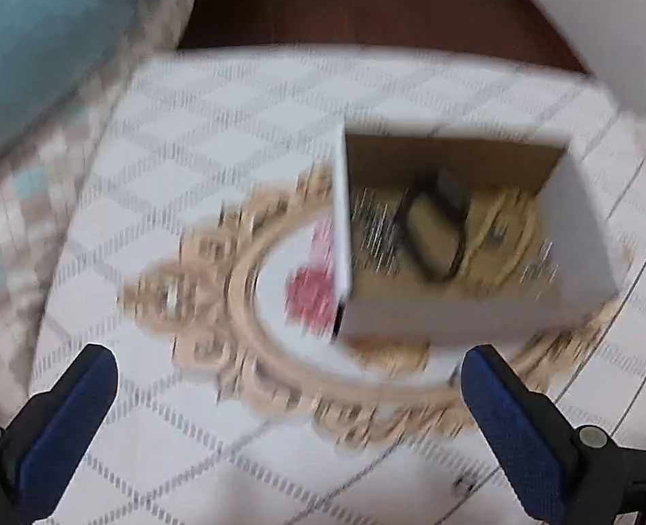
Which is nearest the camera out of the spot at (117, 250) and the spot at (160, 479)? Answer: The spot at (160, 479) is closer.
For this image, determine the depth of the spot at (607, 318). Use centimetres. Answer: 27.0 cm from the camera.
What is the depth value of the spot at (416, 425), in centimetres? Answer: It's 23.7 cm away.
please estimate depth for the spot at (440, 371)
Use centimetres. Answer: Close to 25.3 cm.
Please estimate how far the spot at (569, 254) lies from the spot at (416, 425). Use centimetres. Answer: Just about 15.9 cm.
